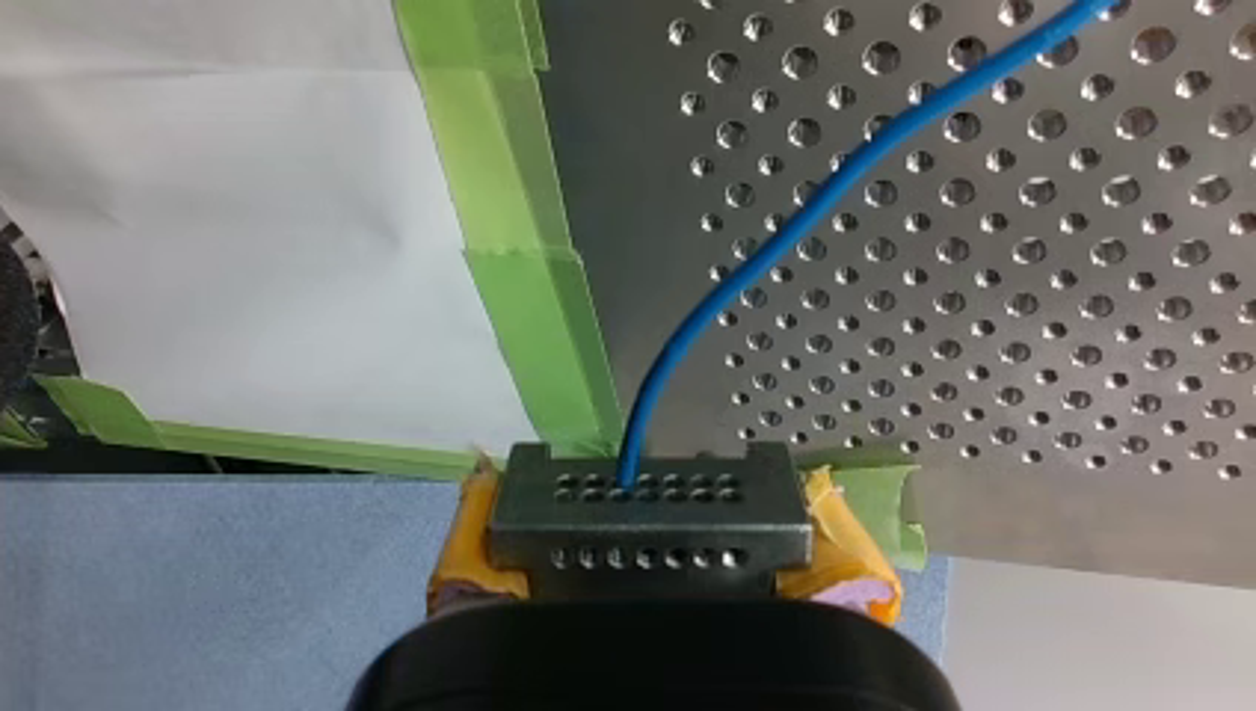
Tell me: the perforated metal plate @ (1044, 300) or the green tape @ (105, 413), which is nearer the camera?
the perforated metal plate
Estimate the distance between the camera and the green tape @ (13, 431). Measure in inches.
20.3 in
